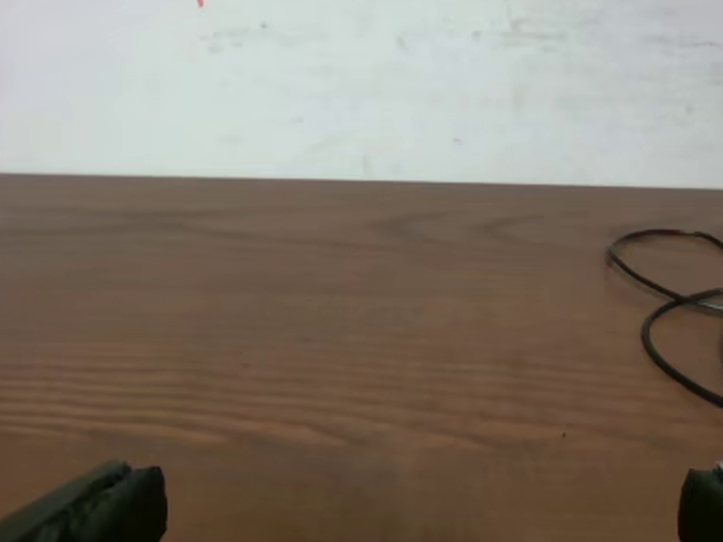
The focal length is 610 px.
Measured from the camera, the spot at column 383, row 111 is 58 cm away.
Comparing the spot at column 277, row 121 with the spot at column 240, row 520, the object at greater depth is the spot at column 277, row 121.
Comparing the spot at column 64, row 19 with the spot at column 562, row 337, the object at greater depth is the spot at column 64, row 19.
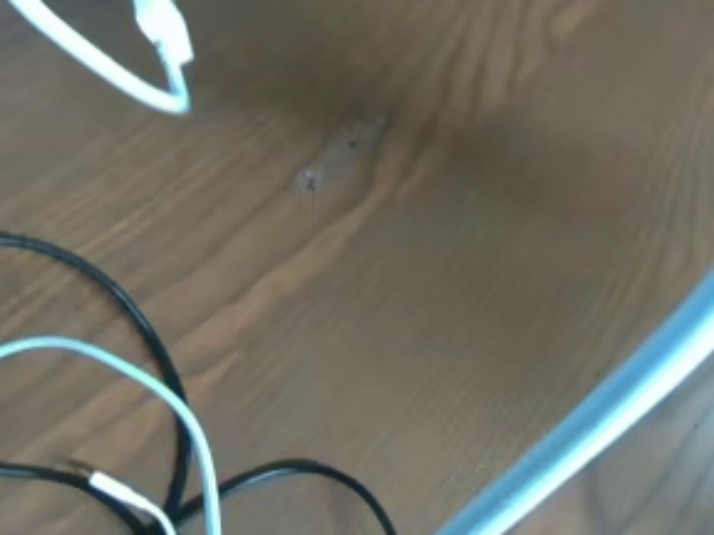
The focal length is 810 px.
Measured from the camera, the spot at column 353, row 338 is 43 cm away.
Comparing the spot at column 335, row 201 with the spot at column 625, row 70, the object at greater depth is the spot at column 625, row 70.
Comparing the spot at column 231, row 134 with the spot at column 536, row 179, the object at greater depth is the spot at column 536, row 179.
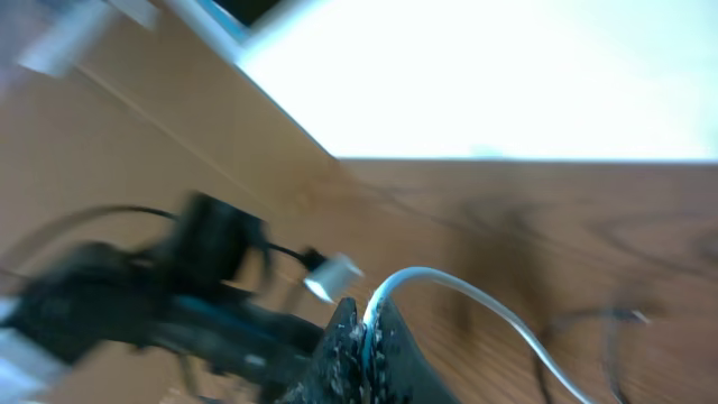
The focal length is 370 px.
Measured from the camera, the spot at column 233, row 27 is 82 cm away.
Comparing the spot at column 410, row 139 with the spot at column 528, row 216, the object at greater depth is the spot at column 410, row 139.
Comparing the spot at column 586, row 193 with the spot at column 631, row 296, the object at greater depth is the spot at column 586, row 193.
